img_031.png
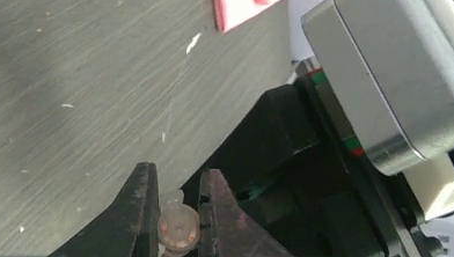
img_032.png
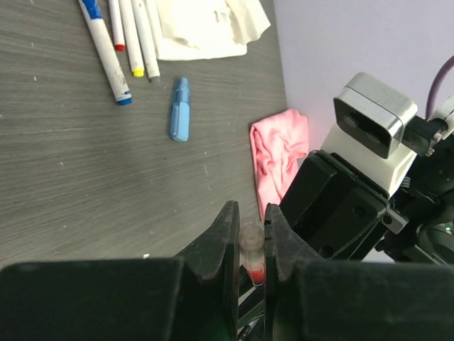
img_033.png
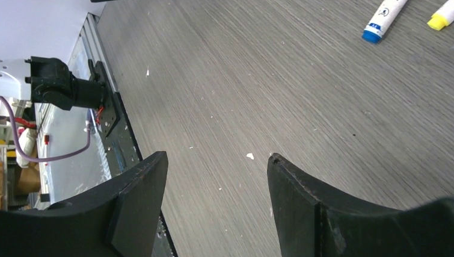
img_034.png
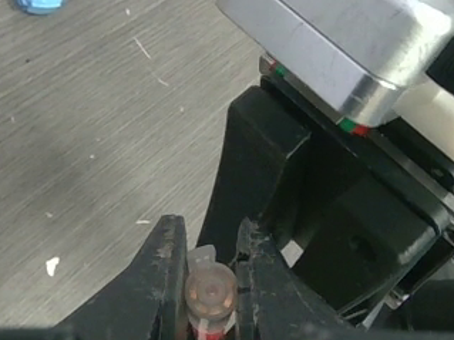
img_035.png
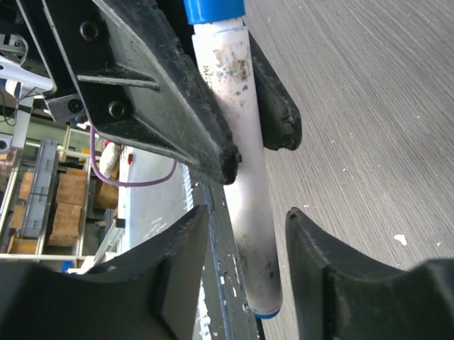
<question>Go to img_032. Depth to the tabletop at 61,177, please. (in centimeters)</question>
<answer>around 27.2 centimeters</answer>
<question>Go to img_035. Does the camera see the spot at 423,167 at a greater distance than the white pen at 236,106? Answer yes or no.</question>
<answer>yes</answer>
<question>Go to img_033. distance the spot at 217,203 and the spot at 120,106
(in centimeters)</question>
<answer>around 32.3 centimeters</answer>
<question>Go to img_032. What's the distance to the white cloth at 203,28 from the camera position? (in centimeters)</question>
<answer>around 43.2 centimeters</answer>
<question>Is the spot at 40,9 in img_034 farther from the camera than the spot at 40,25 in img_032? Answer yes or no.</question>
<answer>yes</answer>
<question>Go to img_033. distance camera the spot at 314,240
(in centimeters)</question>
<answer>around 7.7 centimeters</answer>
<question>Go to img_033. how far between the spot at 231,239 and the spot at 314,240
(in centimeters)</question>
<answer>around 25.4 centimeters</answer>
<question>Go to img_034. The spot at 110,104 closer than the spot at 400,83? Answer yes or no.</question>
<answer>no</answer>
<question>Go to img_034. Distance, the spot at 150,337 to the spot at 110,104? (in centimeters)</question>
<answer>around 31.0 centimeters</answer>
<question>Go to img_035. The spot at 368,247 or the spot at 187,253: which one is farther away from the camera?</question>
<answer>the spot at 368,247</answer>
